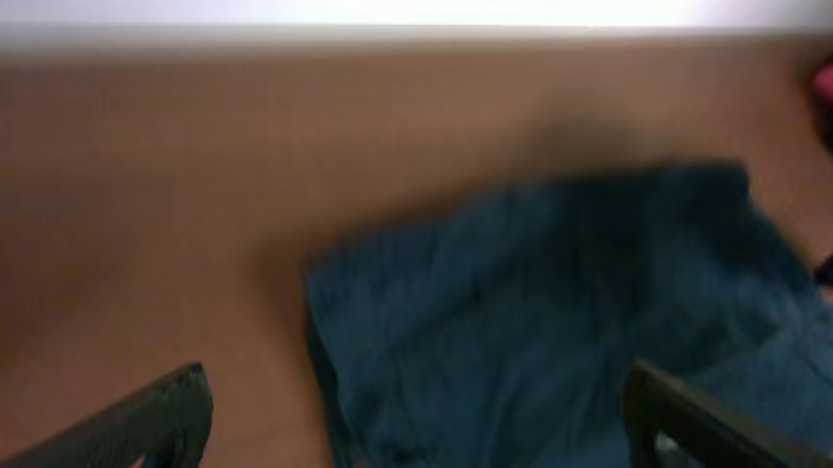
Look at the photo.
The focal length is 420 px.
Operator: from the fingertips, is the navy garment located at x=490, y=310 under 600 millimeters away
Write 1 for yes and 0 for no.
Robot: 1
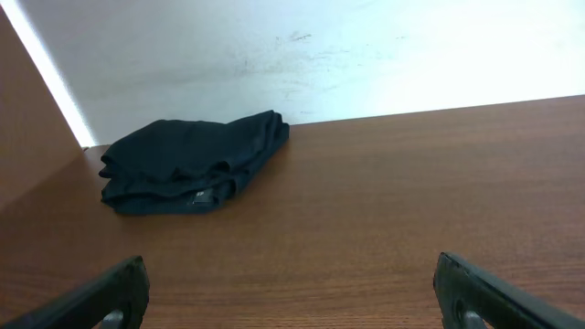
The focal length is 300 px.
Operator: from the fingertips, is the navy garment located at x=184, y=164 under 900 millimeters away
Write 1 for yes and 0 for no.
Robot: 1
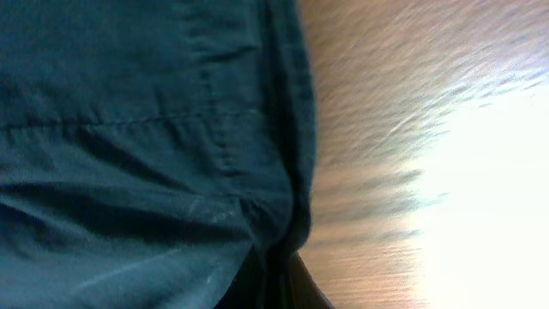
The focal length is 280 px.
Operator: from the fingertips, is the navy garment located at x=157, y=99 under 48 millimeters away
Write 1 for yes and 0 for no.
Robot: 0
